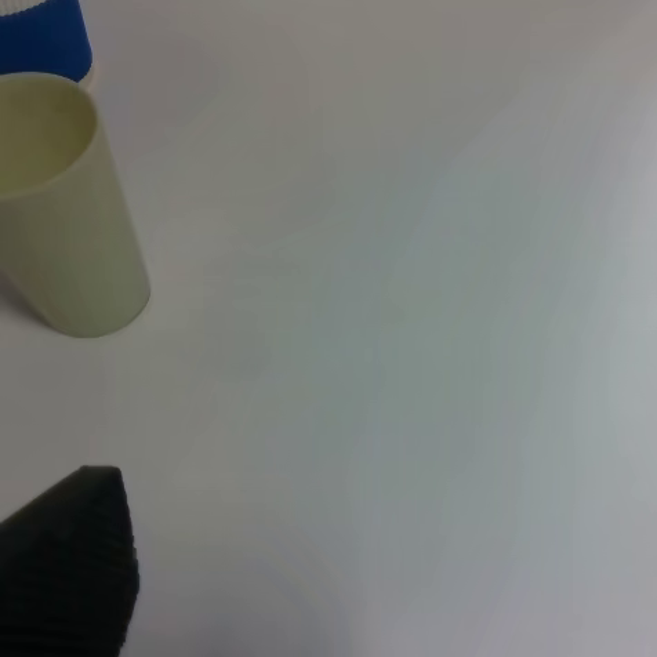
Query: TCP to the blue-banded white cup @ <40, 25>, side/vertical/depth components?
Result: Left by 208 mm, then up by 54 mm, then forward by 360 mm.
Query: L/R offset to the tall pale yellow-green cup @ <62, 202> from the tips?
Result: Left by 147 mm.
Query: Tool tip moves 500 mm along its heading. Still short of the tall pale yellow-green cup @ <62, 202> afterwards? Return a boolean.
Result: False
